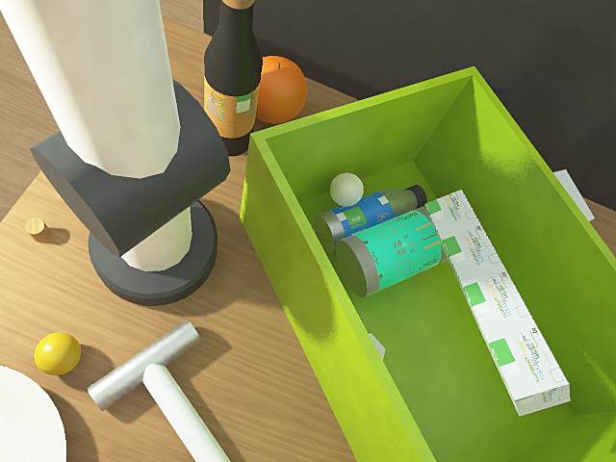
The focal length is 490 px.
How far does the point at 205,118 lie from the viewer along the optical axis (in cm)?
36.6

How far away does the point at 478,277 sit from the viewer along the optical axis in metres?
0.425

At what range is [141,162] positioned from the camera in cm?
32.8

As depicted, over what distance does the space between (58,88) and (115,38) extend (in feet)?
0.163

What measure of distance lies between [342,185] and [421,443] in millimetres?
281

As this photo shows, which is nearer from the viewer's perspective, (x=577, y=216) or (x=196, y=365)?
(x=577, y=216)

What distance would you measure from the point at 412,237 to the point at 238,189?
220 millimetres

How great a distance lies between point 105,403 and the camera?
45.5 cm

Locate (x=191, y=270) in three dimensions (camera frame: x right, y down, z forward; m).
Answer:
(-0.122, 0.042, 0.508)

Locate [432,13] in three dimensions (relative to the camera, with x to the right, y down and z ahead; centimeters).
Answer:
(18.0, -31.3, 70.3)

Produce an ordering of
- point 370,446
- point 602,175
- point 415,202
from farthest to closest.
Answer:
point 602,175 → point 415,202 → point 370,446

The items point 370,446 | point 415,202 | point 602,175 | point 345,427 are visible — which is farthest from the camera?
point 602,175

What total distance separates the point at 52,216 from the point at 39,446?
0.780 feet

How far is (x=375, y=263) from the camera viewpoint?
502mm

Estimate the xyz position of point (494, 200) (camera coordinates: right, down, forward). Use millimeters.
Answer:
(210, -34, 548)

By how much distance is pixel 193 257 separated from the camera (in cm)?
51.5

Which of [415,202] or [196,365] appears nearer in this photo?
[196,365]

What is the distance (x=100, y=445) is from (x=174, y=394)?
3.23 inches

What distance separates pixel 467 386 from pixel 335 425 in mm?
157

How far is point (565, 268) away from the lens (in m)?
0.491

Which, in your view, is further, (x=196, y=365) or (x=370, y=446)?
(x=196, y=365)

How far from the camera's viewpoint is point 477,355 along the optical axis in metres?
0.562

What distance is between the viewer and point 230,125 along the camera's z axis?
557 millimetres
